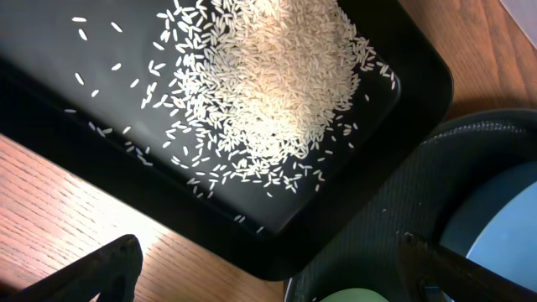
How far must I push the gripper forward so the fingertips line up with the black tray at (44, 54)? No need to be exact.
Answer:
roughly 95mm
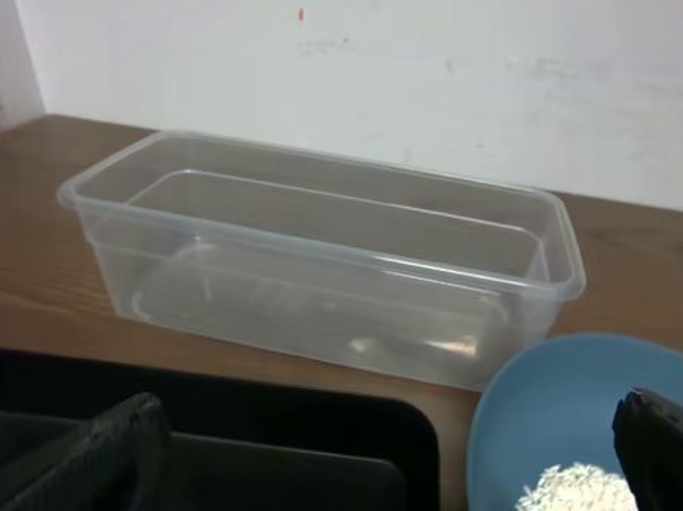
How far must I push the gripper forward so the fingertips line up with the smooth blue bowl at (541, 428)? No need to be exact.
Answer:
roughly 119mm
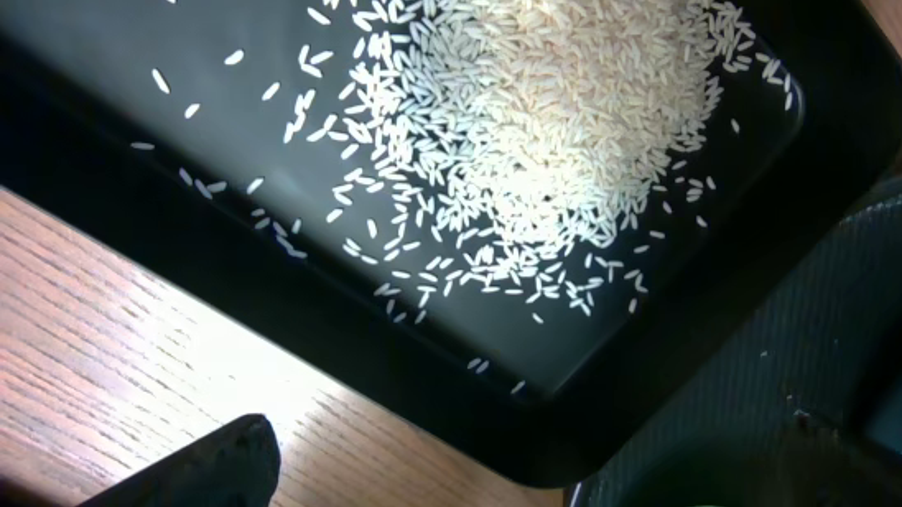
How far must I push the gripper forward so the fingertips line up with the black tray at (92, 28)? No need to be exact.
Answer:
roughly 96mm
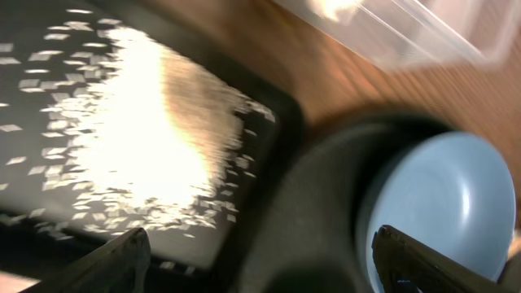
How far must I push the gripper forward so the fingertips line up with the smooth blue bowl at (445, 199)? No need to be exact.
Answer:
roughly 197mm
